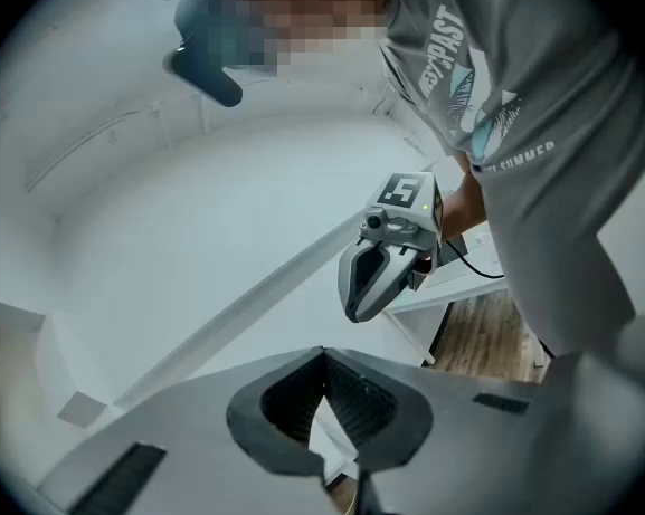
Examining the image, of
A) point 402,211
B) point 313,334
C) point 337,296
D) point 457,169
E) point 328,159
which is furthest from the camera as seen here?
point 457,169

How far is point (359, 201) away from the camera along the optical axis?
1484mm

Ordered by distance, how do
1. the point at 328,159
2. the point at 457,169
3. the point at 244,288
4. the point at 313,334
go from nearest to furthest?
the point at 244,288 < the point at 313,334 < the point at 328,159 < the point at 457,169

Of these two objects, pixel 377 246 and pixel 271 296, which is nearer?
pixel 377 246

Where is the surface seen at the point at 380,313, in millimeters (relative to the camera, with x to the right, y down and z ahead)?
(454, 436, 1237)

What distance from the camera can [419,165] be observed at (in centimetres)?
244.5

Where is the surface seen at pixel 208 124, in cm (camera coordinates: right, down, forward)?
(-111.2, -130.8, 121.7)

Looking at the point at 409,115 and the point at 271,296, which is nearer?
the point at 271,296

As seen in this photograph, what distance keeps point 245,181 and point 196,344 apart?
1172mm

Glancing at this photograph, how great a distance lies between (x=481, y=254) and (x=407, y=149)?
2727 mm

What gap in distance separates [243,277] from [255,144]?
130.0 cm

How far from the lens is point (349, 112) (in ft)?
8.050

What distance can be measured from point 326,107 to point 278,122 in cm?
102.2

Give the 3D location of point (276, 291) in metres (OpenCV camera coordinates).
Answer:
(-0.305, 0.223, 1.087)

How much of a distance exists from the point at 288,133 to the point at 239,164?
782 mm

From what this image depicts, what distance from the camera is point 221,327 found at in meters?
0.887

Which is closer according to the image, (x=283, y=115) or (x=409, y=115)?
(x=283, y=115)

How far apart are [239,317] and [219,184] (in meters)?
0.955

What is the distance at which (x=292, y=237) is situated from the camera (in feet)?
3.609

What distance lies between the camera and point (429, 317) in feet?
4.508

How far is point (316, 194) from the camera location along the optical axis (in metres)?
1.340

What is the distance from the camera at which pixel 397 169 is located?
6.769 ft

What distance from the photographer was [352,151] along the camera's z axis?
185.2 cm
